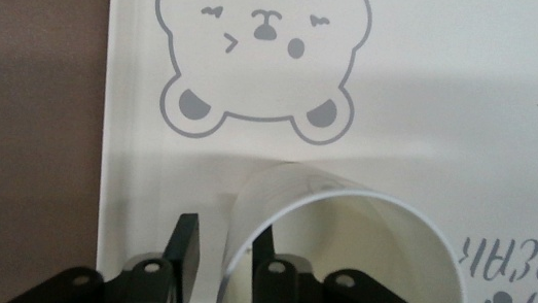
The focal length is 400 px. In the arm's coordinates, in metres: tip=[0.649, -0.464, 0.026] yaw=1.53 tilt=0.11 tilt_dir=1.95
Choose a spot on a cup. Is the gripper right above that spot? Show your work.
Cup: at (331, 221)
Going straight down, the gripper lands at: (224, 252)
Offset right in the picture ≈ 0.055 m
Offset up in the picture ≈ 0.000 m
Picture right, in the arm's axes = (cos(yaw), sin(yaw)) = (cos(1.53), sin(1.53)) = (0.041, 0.999)
Picture up, in the arm's axes = (-sin(yaw), cos(yaw)) = (-0.999, 0.041)
Move = offset right × picture right + offset up × picture up = 0.055 × (0.041, 0.999) + 0.000 × (-0.999, 0.041) = (0.002, 0.055) m
Goal = tip + move = (0.649, -0.464) + (0.002, 0.055) = (0.651, -0.409) m
Length of the move = √(0.002² + 0.055²) = 0.055 m
Lined up (within 0.02 m)? 0.055 ≥ 0.02, so no
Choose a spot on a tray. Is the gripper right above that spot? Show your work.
Tray: at (397, 60)
Going straight down, the gripper lands at: (224, 252)
Offset right in the picture ≈ 0.089 m
Offset up in the picture ≈ 0.080 m
Picture right, in the arm's axes = (cos(yaw), sin(yaw)) = (cos(1.53), sin(1.53)) = (0.041, 0.999)
Picture up, in the arm's axes = (-sin(yaw), cos(yaw)) = (-0.999, 0.041)
Move = offset right × picture right + offset up × picture up = 0.089 × (0.041, 0.999) + 0.080 × (-0.999, 0.041) = (-0.076, 0.092) m
Goal = tip + move = (0.649, -0.464) + (-0.076, 0.092) = (0.573, -0.372) m
Length of the move = √((-0.076)² + 0.092²) = 0.119 m
Lined up (within 0.02 m)? 0.119 ≥ 0.02, so no
